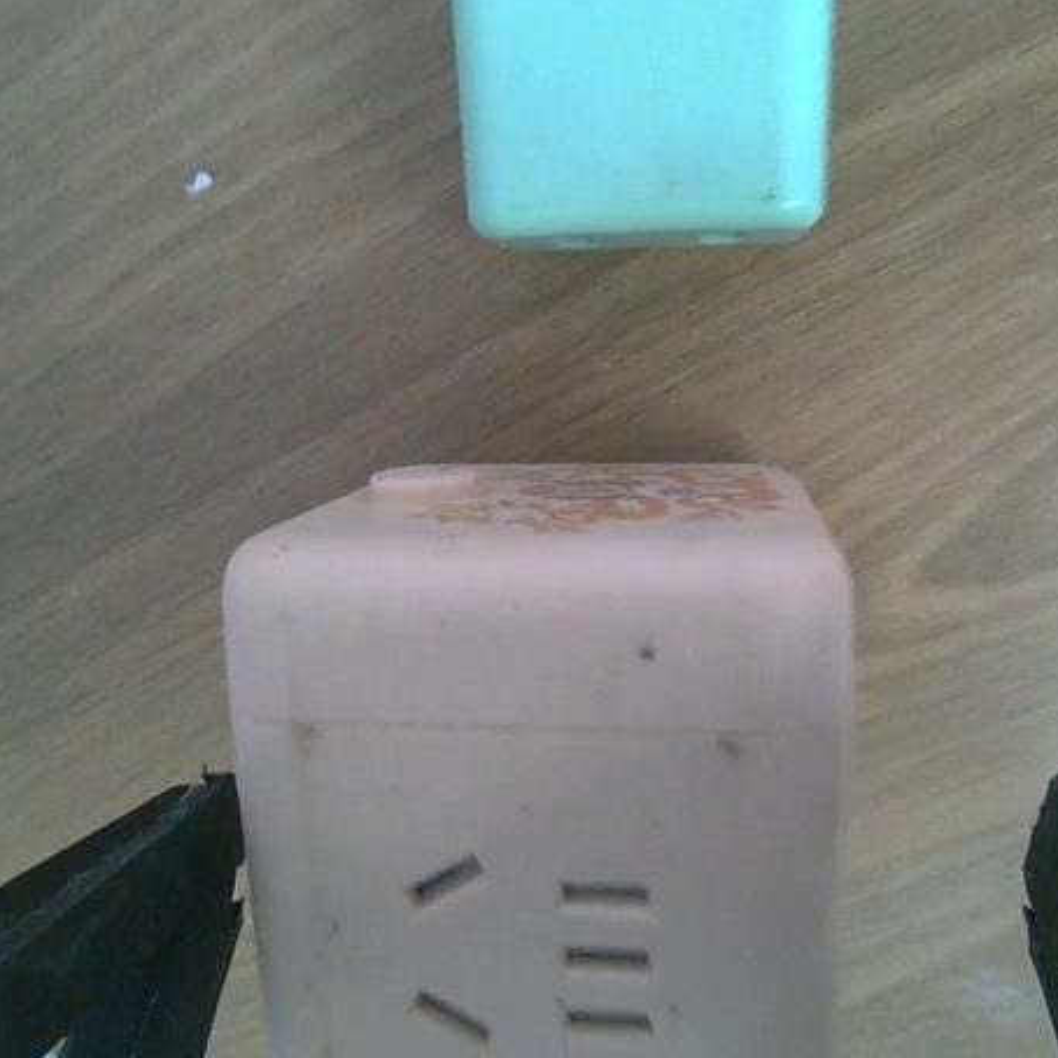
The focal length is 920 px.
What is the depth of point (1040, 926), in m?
0.092
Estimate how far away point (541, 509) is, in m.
0.091
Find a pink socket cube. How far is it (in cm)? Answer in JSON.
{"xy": [539, 756], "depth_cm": 7.7}
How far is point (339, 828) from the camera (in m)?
0.080
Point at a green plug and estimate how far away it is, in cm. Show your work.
Pixel: (644, 85)
Endpoints: (460, 94), (828, 94)
Size in pixels = 828 - 460 = 368 px
Real size ≈ 4.0 cm
Distance = focal length × real size / size in pixels = 920 × 4.0 / 368 = 10.0 cm
